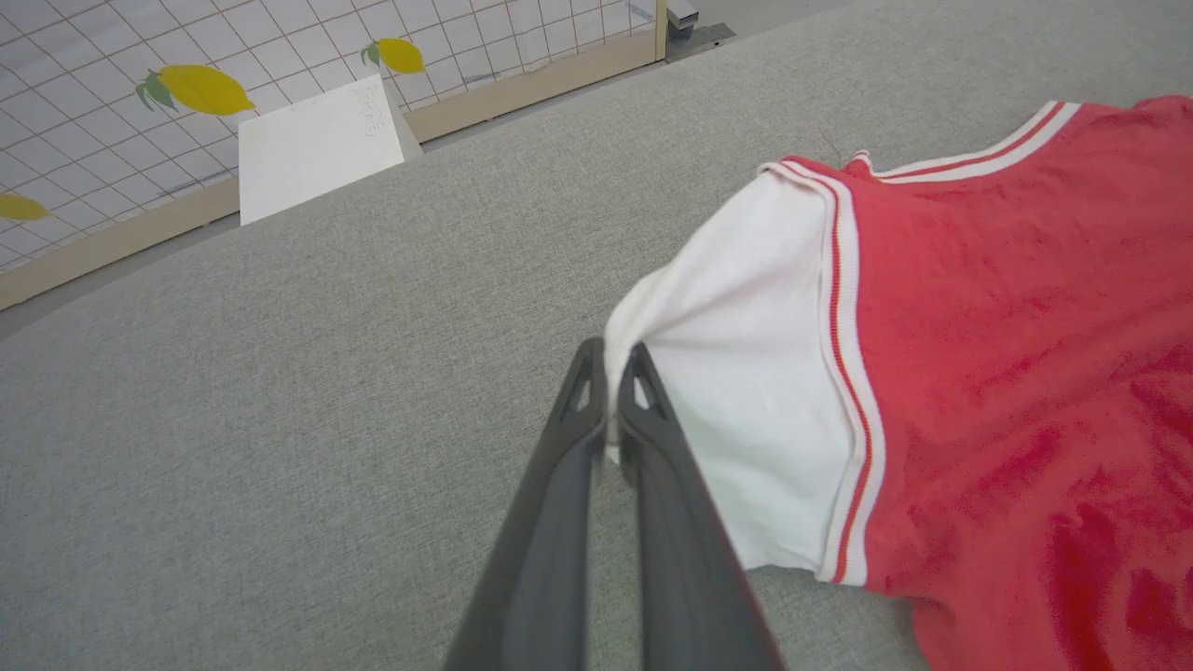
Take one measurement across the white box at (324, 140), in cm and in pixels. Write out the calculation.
Actual span ≈ 22.4 cm
Endpoints: (239, 175), (400, 111)
Span in pixels = √((400 - 239)² + (175 - 111)²) = 173 px
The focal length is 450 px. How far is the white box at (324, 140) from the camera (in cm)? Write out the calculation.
Distance from the camera = focal length · actual span / span in pixels = 450 · 22.4 / 173 = 58.3 cm
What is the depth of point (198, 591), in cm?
17.3
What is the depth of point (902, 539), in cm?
15.3
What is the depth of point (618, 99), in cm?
28.8
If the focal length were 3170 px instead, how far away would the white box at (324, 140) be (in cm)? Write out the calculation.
Distance from the camera = focal length · actual span / span in pixels = 3170 · 22.4 / 173 = 410.5 cm
